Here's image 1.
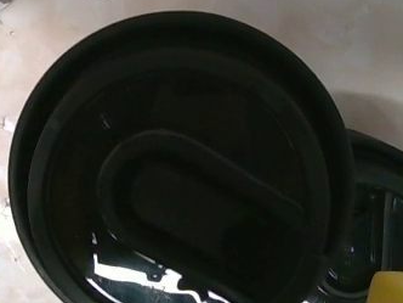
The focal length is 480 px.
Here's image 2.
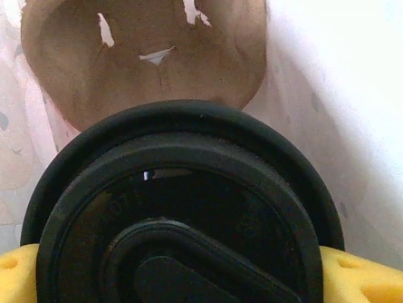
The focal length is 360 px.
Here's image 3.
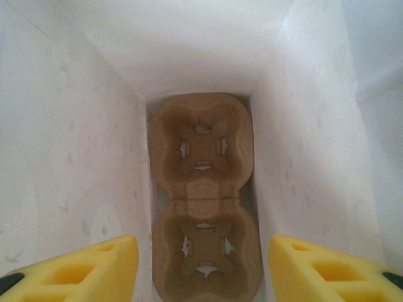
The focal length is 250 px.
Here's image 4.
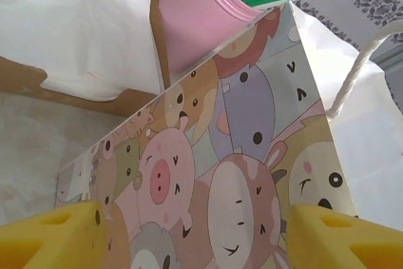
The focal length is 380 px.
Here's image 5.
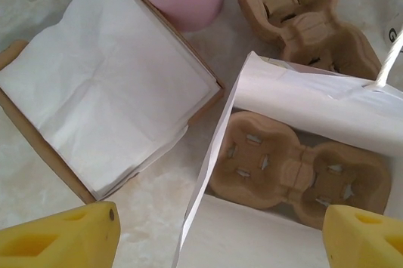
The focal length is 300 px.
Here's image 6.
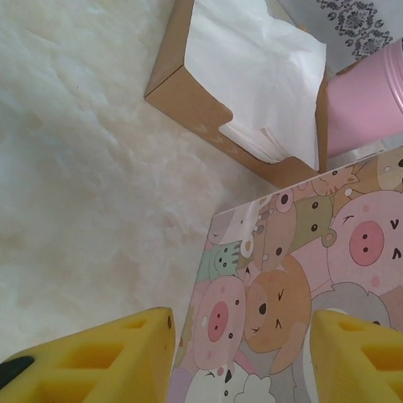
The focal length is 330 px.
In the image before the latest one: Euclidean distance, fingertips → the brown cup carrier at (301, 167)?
About 27.3 cm.
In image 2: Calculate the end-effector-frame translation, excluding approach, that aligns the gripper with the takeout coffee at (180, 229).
Slide 0.0 cm right and 1.8 cm up.
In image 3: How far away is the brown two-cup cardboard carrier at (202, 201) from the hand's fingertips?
roughly 15.2 cm
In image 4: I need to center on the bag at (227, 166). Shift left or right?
Right, I think.
